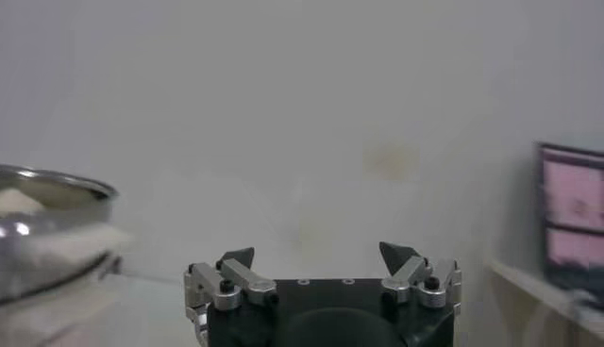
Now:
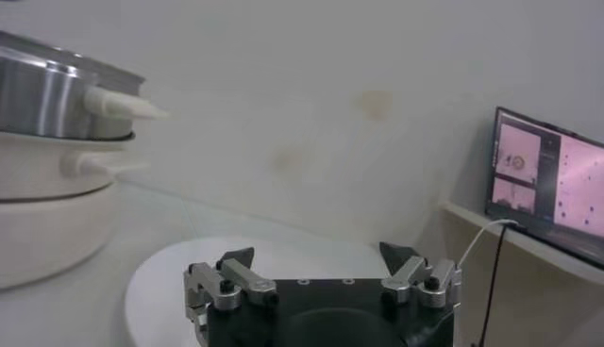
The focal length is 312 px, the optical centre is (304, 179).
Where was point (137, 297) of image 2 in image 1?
out of view
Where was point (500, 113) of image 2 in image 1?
[544, 150]
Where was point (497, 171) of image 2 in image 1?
[549, 219]
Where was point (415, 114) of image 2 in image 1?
[437, 165]
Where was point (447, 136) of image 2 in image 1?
[480, 184]
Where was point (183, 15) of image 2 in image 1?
[177, 102]
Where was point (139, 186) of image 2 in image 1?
[148, 278]
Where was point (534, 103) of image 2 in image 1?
[583, 131]
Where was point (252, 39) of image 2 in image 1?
[246, 114]
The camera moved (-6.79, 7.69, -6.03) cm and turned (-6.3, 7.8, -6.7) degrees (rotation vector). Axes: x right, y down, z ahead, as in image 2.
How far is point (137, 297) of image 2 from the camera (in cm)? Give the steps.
Same point in image 1: out of view, so can't triangulate
Estimated depth: about 29.0 cm
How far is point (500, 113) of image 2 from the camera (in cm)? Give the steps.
Same point in image 1: (544, 150)
Lens distortion: small
Corrected for the turn = (544, 150) rotated by (6.3, -7.8, 6.7) degrees = (488, 143)
Disparity in y = 143 - 113 = 30 px
Pixels from centre = 143 - 179 = -36 px
Depth = (focal length * move down - pixels from centre * move ahead) / disparity = (312 * 7.69 - (-36) * (-6.03)) / 30 = (2399.28 - 217.08) / 30 = 2182.2 / 30 = 72.7 cm
